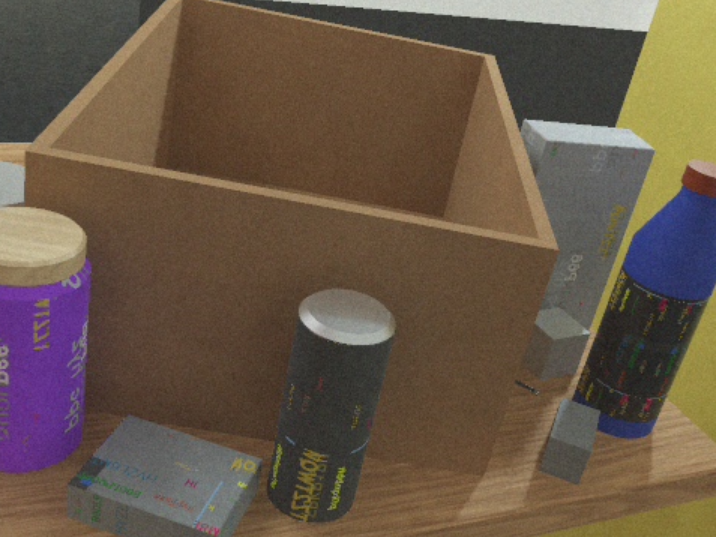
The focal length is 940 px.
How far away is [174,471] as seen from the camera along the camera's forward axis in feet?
1.722

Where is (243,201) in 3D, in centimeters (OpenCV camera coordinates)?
(-6.3, -3.7, 52.5)

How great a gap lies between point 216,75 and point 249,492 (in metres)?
0.475

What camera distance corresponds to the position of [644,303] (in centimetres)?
63.2

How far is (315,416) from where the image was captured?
50.3 cm

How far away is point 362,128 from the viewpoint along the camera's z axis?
0.912 m

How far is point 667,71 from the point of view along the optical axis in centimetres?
117.4

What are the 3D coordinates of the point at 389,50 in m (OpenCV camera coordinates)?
(0.029, -0.201, 0.875)

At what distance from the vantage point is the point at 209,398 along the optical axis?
0.589m

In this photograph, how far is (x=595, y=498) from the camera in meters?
0.618

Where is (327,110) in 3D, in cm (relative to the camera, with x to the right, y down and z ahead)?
(-2.9, -15.1, 90.5)

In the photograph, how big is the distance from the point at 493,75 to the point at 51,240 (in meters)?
0.457

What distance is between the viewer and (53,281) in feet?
1.587

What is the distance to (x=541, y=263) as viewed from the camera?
536 mm

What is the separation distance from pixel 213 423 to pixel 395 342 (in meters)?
0.131
